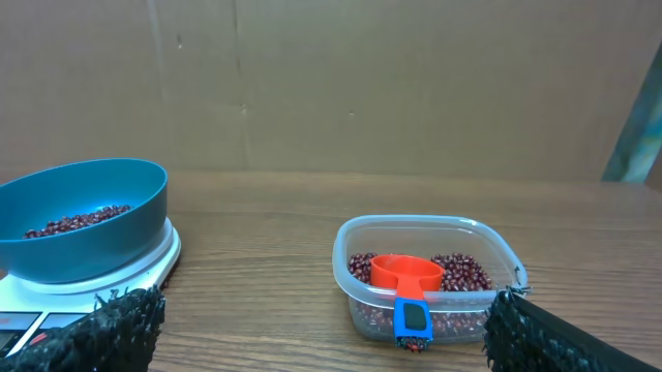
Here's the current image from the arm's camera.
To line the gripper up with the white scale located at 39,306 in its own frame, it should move 262 mm to the left and 154 mm down.
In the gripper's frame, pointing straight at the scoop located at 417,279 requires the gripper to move down.
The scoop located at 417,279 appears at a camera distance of 267 mm.
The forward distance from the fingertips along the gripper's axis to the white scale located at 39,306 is 154 mm.
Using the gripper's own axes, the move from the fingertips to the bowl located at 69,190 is 304 mm to the left, 97 mm down and 277 mm forward.
